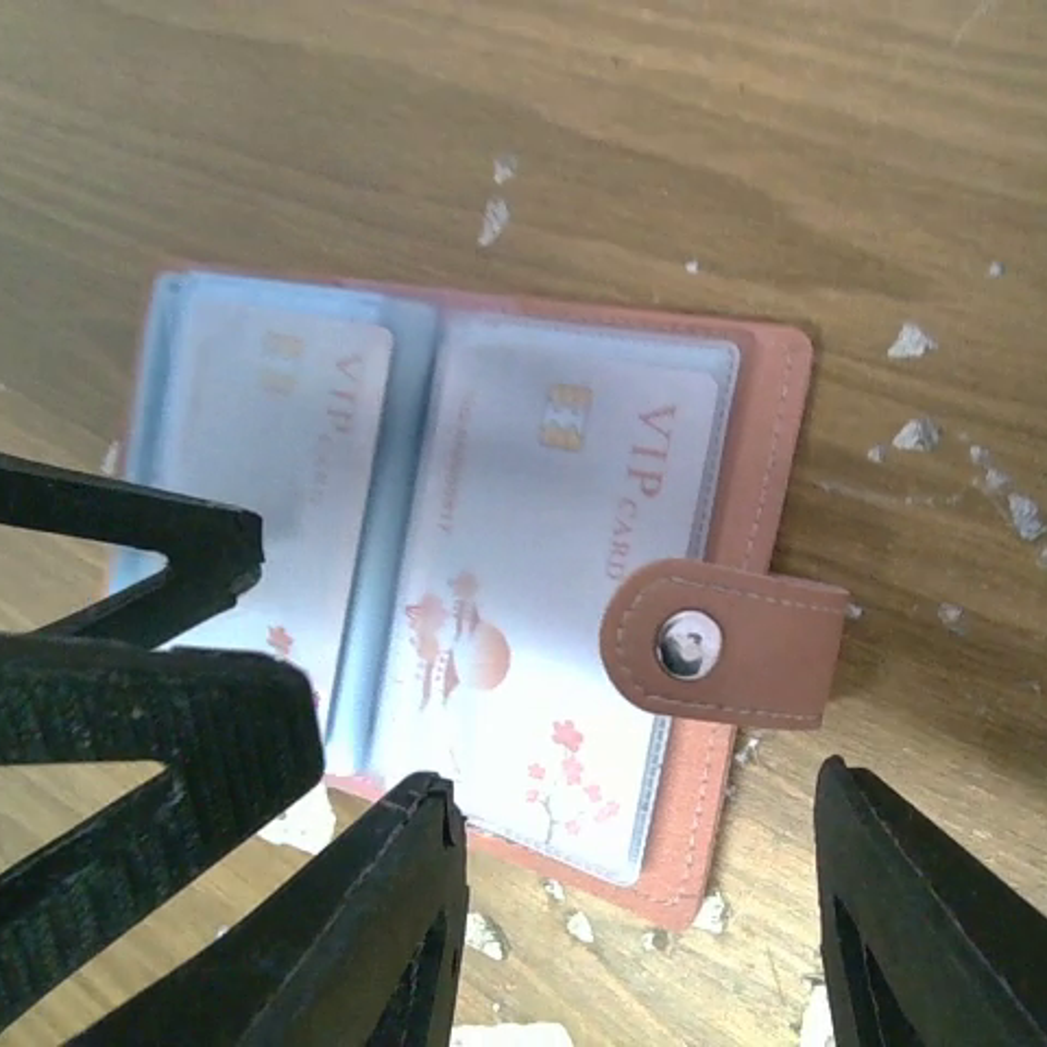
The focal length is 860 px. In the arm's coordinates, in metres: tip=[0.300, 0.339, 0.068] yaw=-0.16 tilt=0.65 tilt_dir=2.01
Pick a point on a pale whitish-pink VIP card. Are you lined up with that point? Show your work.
Pale whitish-pink VIP card: pixel (533, 576)
Where the gripper would land if it went straight down: (766, 739)
Gap right in the picture ≈ -0.039 m
Gap up in the picture ≈ 0.028 m
Picture right, in the arm's axes = (cos(yaw), sin(yaw)) = (cos(-0.16), sin(-0.16)) = (0.987, -0.159)
Picture up, in the arm's axes = (-sin(yaw), cos(yaw)) = (0.159, 0.987)
Move = gap right × picture right + gap up × picture up = -0.039 × (0.987, -0.159) + 0.028 × (0.159, 0.987) = (-0.034, 0.034) m
Goal = tip + move = (0.300, 0.339) + (-0.034, 0.034) = (0.266, 0.373) m
Length of the move = √((-0.034)² + 0.034²) = 0.048 m
Lined up (within 0.02 m)? 0.048 ≥ 0.02, so no
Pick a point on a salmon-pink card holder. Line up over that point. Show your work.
Salmon-pink card holder: pixel (775, 470)
Where the gripper would land if it went straight down: (766, 739)
Gap right in the picture ≈ 0.004 m
Gap up in the picture ≈ 0.045 m
Picture right, in the arm's axes = (cos(yaw), sin(yaw)) = (cos(-0.16), sin(-0.16)) = (0.987, -0.159)
Picture up, in the arm's axes = (-sin(yaw), cos(yaw)) = (0.159, 0.987)
Move = gap right × picture right + gap up × picture up = 0.004 × (0.987, -0.159) + 0.045 × (0.159, 0.987) = (0.011, 0.044) m
Goal = tip + move = (0.300, 0.339) + (0.011, 0.044) = (0.311, 0.383) m
Length of the move = √(0.011² + 0.044²) = 0.045 m
Lined up to begin with (within 0.02 m)? 0.045 ≥ 0.02, so no
